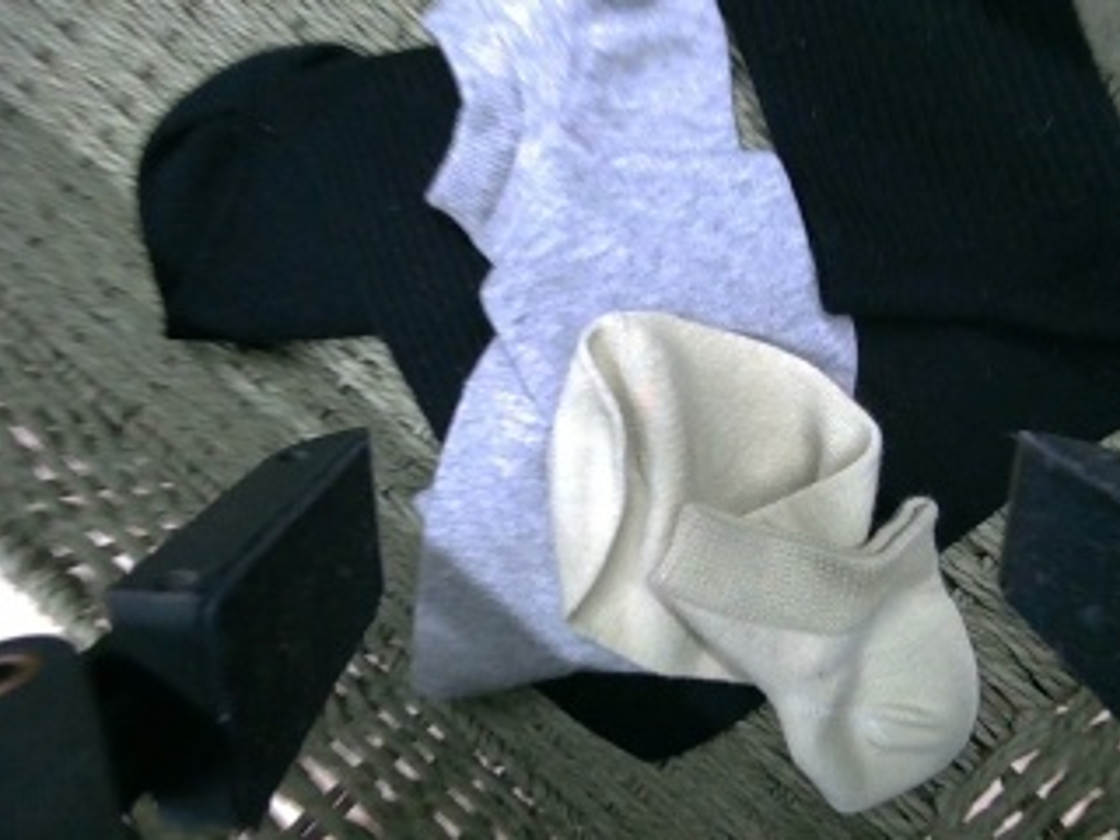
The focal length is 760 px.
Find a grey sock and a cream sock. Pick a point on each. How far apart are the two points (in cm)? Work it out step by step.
Grey sock: pixel (621, 225), depth ≈ 16.9 cm
Cream sock: pixel (743, 526), depth ≈ 15.5 cm
Offset across the image ≈ 7.0 cm
Depth offset = 16.9 - 15.5 = 1.4 cm
Distance = √(offset across the image² + depth offset²) = √(7.0² + 1.4²) = 7.1 cm
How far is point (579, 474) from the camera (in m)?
0.156
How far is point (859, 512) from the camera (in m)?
0.160
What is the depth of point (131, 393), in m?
0.209
